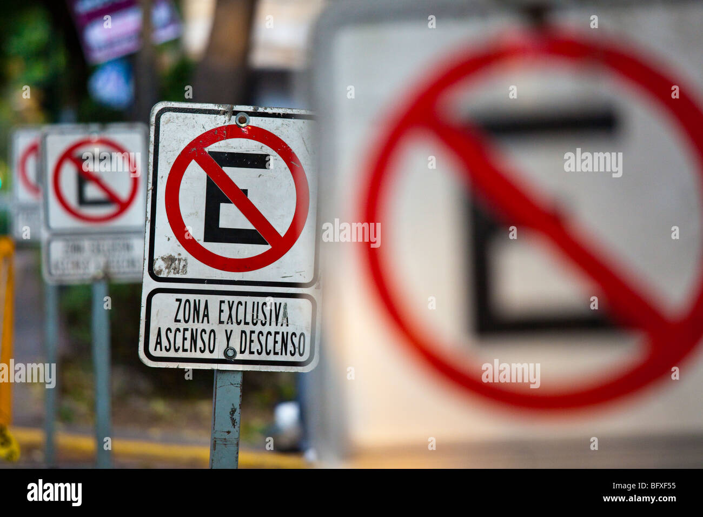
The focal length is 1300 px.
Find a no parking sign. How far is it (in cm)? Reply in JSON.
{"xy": [230, 240], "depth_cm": 298.3}
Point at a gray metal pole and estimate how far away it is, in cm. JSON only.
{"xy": [101, 371], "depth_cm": 492.6}
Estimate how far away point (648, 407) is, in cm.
186.6
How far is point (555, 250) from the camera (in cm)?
182.0
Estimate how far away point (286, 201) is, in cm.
299.6
